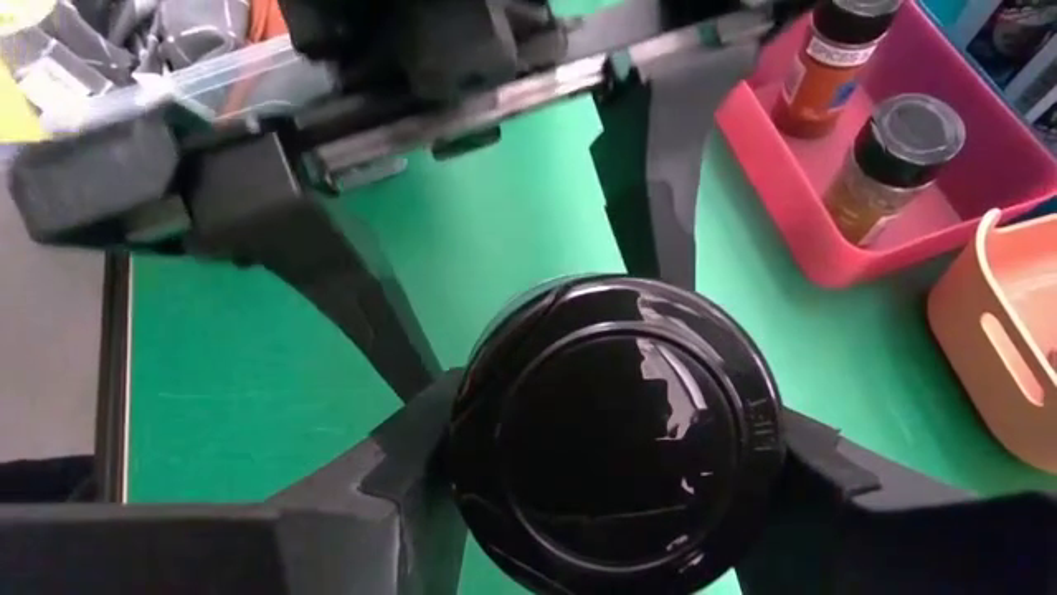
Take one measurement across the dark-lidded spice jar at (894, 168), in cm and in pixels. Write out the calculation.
Physical size ~ 4.1 cm
Endpoints: (858, 137), (919, 190)
Size in the image = sqrt((919 - 858)**2 + (190 - 137)**2) = 81 px
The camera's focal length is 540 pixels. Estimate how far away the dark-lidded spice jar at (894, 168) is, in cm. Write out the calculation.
Depth = focal length * physical size / size in the image = 540 * 4.1 / 81 = 27.3 cm
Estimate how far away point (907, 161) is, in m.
0.259
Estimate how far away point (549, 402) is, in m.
0.075
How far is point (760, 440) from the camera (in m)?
0.074
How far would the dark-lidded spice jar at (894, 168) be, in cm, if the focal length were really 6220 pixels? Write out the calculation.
Depth = focal length * physical size / size in the image = 6220 * 4.1 / 81 = 314.8 cm
